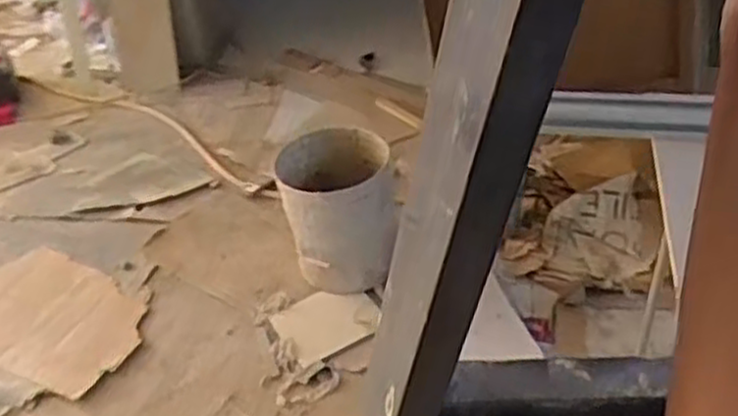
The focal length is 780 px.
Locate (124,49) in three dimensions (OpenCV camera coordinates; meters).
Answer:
(-0.840, -0.544, 2.663)

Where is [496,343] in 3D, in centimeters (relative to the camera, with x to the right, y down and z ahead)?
(30.3, 32.4, 185.1)

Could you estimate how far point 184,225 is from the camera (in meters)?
2.098

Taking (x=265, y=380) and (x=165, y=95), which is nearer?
(x=265, y=380)

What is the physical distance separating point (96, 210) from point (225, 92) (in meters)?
0.635

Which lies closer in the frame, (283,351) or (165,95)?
(283,351)

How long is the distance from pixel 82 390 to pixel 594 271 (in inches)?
50.74

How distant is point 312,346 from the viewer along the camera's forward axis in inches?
73.69

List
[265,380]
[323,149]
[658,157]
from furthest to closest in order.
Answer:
[323,149] > [265,380] > [658,157]

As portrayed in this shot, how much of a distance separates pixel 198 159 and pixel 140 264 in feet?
1.442

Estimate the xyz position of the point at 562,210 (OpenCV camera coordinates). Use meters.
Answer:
(0.528, 0.007, 2.116)

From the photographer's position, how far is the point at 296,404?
173.4 centimetres

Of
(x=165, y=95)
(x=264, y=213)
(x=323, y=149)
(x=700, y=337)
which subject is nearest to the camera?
(x=700, y=337)

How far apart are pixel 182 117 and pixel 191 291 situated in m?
0.868

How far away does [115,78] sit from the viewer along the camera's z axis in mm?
2750

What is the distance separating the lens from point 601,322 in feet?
6.222

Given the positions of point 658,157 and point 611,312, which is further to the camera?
point 611,312

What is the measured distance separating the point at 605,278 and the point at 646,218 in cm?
22.2

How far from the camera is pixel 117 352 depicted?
1935 mm

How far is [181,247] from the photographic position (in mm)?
2085

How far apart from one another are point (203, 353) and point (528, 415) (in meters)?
1.556

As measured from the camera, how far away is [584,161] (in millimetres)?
2159

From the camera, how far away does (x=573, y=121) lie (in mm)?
1246
